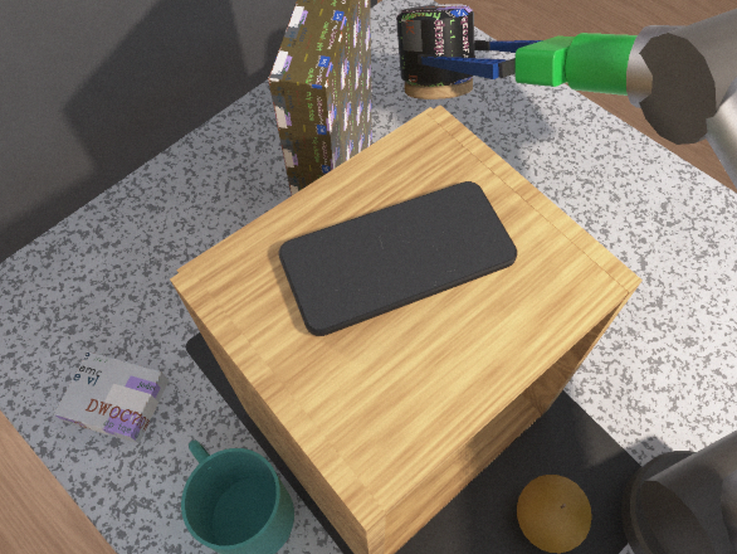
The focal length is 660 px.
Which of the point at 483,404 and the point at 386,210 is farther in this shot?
the point at 386,210

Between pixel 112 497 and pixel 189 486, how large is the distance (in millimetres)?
151

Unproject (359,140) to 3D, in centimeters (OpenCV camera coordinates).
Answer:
(-1.0, -16.1, 77.8)

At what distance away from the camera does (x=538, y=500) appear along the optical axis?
0.617 metres

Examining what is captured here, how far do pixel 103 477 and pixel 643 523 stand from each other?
1.755 feet

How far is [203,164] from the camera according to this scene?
0.884 meters

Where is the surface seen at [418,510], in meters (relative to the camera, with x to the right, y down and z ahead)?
(0.050, 0.229, 0.659)

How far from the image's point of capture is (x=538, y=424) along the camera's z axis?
2.330 ft

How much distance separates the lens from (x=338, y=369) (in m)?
0.426

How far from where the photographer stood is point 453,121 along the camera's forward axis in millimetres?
522

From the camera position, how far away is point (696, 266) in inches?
31.52

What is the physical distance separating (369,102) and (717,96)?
1.362 ft

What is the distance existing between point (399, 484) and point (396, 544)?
28.6 cm

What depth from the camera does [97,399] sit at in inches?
27.79

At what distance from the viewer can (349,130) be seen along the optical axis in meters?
0.696

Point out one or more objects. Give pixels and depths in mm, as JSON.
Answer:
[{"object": "phone", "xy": [395, 257], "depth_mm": 455}, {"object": "jar", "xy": [435, 39], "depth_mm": 722}, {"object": "box", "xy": [326, 64], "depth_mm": 558}, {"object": "mug", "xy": [237, 504], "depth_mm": 678}]
